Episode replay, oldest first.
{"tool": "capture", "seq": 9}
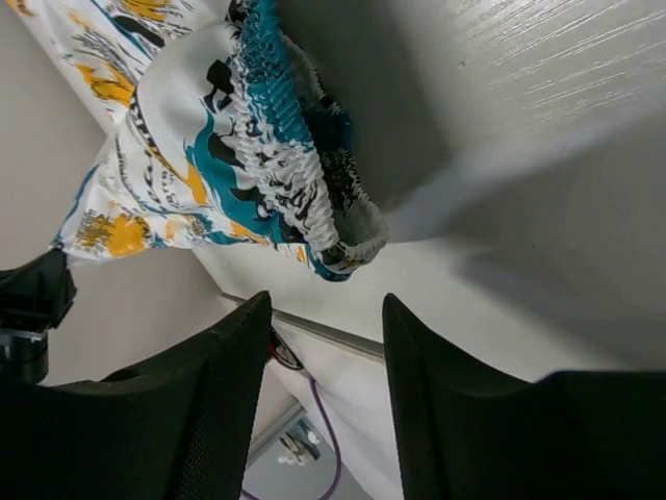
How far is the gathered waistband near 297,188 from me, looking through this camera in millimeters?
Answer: 117 mm or so.
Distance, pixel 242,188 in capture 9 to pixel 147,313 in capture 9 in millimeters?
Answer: About 774 mm.
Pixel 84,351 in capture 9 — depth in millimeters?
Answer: About 752 mm from the camera.
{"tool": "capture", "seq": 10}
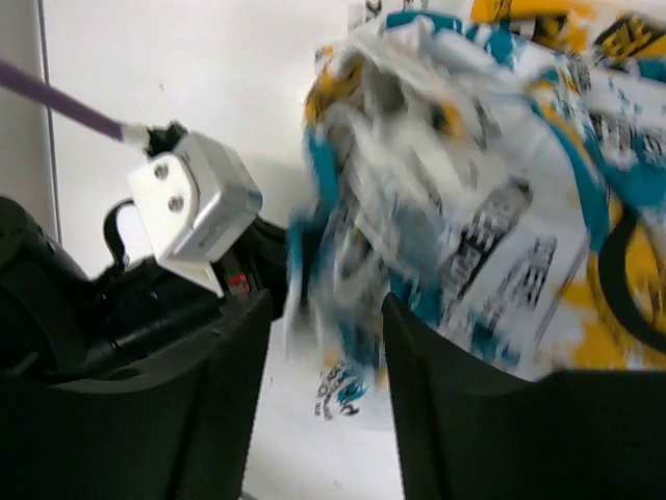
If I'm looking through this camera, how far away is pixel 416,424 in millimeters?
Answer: It's roughly 83 mm from the lens.
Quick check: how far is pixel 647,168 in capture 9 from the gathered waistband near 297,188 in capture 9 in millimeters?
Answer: Estimated: 82 mm.
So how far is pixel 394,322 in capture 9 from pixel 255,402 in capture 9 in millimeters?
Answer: About 47 mm apart.
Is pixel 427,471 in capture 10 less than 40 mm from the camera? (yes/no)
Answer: No
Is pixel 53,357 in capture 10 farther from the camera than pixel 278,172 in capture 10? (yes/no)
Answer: No
